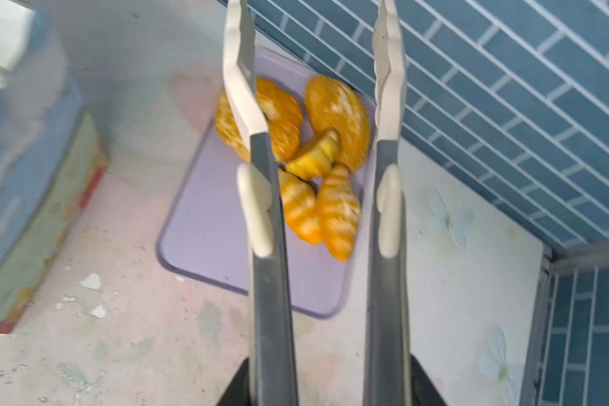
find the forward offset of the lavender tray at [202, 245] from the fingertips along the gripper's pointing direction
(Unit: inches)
12.7
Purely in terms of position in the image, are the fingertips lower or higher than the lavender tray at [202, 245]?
lower
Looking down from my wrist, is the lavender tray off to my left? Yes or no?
yes
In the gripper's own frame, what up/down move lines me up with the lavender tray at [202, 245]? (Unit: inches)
down: 8.1
